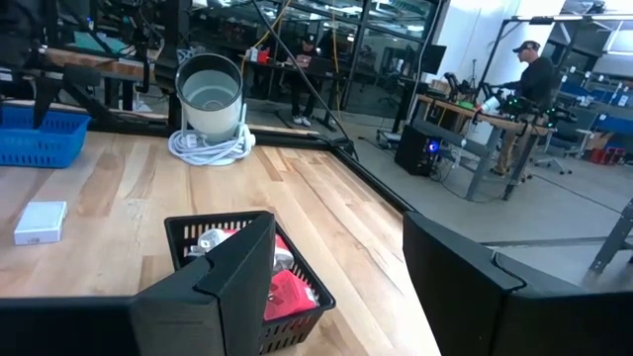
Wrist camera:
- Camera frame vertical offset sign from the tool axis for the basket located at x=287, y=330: Down
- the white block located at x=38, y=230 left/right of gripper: Left
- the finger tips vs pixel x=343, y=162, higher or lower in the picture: Lower
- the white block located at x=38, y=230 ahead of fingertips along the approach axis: 18.5 centimeters
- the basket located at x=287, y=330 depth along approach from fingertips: 9.9 centimeters
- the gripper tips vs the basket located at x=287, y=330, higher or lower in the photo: Higher
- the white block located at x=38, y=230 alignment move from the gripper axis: Left by 29.1 centimeters, down by 10.7 centimeters
